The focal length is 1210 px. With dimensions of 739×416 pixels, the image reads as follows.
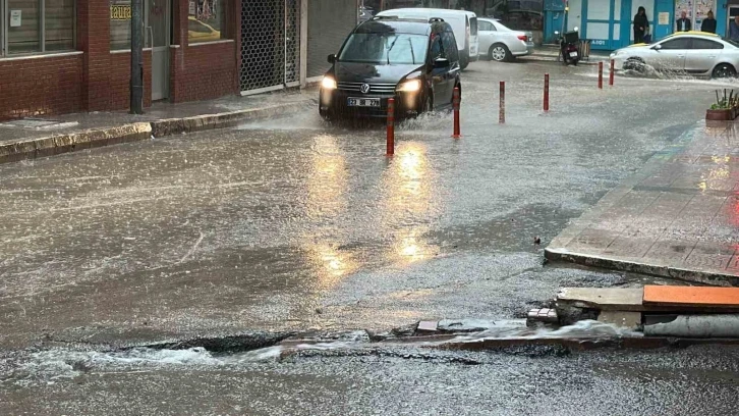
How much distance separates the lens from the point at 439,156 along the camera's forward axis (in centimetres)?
1617

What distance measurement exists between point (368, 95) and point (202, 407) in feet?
46.4

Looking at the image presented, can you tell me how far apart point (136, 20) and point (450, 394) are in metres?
14.2

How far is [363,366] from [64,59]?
1380 cm

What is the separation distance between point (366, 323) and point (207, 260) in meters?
2.27

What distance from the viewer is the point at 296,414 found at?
5.96m

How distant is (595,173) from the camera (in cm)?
1490

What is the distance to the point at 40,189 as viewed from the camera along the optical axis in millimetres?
13062

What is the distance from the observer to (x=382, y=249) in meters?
10.1

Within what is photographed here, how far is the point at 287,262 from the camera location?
9586 mm

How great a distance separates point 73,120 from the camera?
1852 cm

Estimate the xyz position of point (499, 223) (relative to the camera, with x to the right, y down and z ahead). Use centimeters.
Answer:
(121, 15, 1131)

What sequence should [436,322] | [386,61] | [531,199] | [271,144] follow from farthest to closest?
[386,61] → [271,144] → [531,199] → [436,322]

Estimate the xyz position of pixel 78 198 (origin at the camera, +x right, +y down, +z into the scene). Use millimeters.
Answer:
(-2976, -99, 12438)

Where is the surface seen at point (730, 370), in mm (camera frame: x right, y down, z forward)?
(1958, 881, 6590)

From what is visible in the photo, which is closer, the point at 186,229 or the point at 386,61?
the point at 186,229

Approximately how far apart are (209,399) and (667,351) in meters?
2.65

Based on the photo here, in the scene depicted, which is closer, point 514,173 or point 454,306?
point 454,306

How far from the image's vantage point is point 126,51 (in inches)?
827

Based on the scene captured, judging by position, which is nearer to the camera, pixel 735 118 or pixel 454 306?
pixel 454 306

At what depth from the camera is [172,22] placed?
22.7m

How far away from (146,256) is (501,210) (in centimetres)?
387

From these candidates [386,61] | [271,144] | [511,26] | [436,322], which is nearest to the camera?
[436,322]
